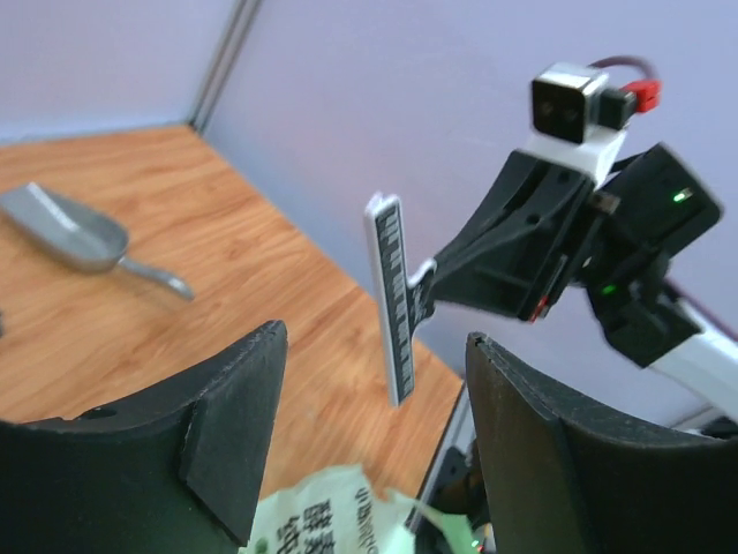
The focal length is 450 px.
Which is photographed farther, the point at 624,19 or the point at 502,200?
the point at 624,19

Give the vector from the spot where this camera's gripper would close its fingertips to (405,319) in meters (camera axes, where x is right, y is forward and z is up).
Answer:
(0.016, 0.091, -0.002)

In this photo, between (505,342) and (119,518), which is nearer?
(119,518)

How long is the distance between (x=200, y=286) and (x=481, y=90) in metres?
0.499

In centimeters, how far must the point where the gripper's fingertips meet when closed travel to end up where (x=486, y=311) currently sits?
15.2

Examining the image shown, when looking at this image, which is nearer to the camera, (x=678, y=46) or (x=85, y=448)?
(x=85, y=448)

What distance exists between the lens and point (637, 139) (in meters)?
0.614

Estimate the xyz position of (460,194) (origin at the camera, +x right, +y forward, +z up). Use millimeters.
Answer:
(140, 746, 143)

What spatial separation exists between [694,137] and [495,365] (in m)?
0.651

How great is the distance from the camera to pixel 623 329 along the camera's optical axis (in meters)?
0.349

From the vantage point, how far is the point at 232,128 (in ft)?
2.863

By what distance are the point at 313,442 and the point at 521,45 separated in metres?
0.606

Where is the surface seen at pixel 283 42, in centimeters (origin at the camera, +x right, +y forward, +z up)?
(-16.0, 76.8, 41.1)

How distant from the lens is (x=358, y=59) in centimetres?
73.1

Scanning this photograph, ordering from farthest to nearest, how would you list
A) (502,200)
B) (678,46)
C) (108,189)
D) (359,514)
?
(108,189) > (678,46) > (359,514) > (502,200)

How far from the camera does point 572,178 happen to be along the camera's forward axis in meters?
0.270

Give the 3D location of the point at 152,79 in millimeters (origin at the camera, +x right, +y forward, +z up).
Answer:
(-364, 725, 329)

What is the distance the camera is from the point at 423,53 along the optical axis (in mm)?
687

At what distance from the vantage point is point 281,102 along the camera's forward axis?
811 mm

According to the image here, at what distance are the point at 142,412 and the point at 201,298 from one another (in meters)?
0.559

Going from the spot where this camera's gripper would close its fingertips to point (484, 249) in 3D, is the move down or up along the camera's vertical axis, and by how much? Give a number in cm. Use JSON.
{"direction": "up", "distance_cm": 3.6}

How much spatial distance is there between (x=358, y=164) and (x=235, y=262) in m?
0.280

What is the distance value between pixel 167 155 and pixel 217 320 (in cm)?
34.2

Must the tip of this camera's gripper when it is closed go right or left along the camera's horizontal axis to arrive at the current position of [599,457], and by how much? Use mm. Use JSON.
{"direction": "right", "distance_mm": 30}

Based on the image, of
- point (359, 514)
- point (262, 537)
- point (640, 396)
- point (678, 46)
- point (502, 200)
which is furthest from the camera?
point (640, 396)

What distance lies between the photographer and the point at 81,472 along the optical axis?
0.052 m

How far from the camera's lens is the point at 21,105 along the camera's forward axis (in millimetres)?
581
